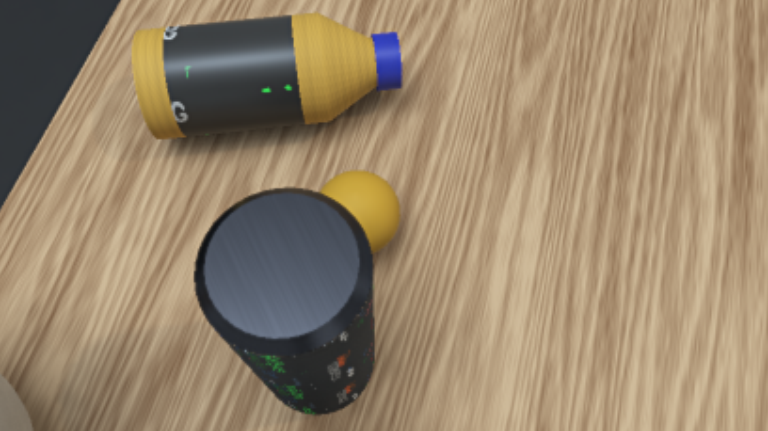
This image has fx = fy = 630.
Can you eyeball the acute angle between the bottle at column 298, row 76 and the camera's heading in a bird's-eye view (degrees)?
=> 81°
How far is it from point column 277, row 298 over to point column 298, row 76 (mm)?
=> 165 mm
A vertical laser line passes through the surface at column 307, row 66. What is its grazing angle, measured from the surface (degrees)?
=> 55°
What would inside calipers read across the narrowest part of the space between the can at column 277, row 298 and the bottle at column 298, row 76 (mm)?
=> 95 mm
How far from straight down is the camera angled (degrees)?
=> 25°
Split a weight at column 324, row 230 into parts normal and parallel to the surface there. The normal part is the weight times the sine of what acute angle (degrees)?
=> 90°
